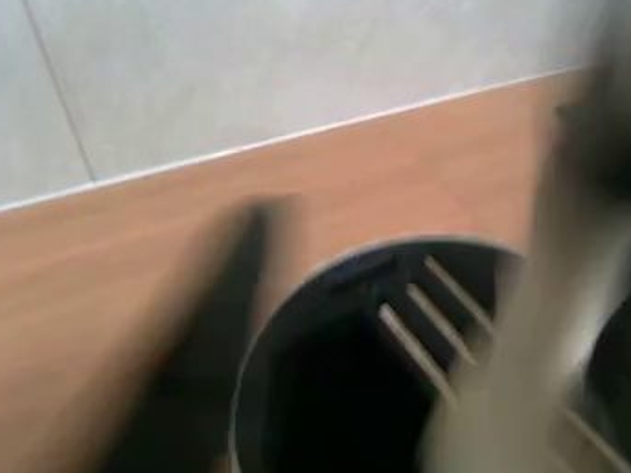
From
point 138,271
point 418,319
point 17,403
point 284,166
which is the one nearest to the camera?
point 418,319

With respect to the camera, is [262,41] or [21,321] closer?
[21,321]

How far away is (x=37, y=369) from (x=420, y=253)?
0.314 meters

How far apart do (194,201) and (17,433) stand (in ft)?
0.771

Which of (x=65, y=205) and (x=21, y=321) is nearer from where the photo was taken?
(x=21, y=321)

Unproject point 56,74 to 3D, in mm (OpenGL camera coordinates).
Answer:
(-212, 134, -521)

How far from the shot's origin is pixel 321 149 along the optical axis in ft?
1.971

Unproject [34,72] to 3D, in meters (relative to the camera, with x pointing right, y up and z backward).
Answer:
(-0.227, 0.134, -0.515)

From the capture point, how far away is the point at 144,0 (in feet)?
1.660

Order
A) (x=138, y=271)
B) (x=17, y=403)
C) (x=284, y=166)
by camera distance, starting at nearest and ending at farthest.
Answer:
(x=17, y=403)
(x=138, y=271)
(x=284, y=166)

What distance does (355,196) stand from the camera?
1.786ft

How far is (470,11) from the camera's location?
0.616m

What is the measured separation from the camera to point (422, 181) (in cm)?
55.7

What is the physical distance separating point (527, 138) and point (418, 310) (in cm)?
46.0

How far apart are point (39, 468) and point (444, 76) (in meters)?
0.525

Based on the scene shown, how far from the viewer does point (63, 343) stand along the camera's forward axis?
437 mm

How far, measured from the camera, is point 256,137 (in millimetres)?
620

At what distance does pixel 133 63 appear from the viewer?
536mm

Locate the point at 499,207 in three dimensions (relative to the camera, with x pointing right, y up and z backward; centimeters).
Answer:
(16.4, 2.7, -52.1)

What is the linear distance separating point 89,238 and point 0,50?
15.9 cm

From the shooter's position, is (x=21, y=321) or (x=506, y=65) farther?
(x=506, y=65)

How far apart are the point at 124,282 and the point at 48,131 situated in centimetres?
16.9

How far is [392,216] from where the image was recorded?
519 millimetres
